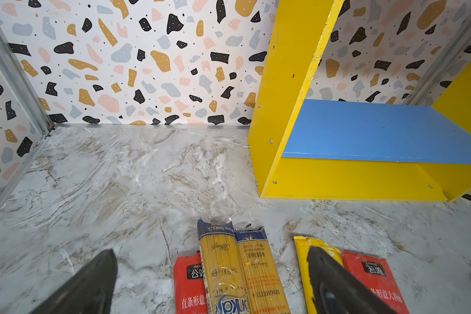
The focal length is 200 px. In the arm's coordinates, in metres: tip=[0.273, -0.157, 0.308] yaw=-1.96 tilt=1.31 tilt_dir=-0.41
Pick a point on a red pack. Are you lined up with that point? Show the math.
Red pack: pixel (188, 270)
Going straight down, the gripper lands: below the image
Gap right in the image ≈ -0.012 m
Gap up in the image ≈ 0.088 m
Image right, in the arm's axes = (cos(yaw), sin(yaw)) = (cos(-1.96), sin(-1.96)) = (-0.379, -0.925)
Image up, in the arm's axes = (-sin(yaw), cos(yaw)) = (0.925, -0.379)
Move = gap right · image right + gap up · image up = -0.012 · (-0.379, -0.925) + 0.088 · (0.925, -0.379) = (0.086, -0.022) m
New position = tip + move = (0.273, -0.157) + (0.086, -0.022) = (0.359, -0.179) m
Length of the move = √(0.086² + (-0.022)²) = 0.089 m
Lined up (within 0.02 m)? 0.089 ≥ 0.02, so no
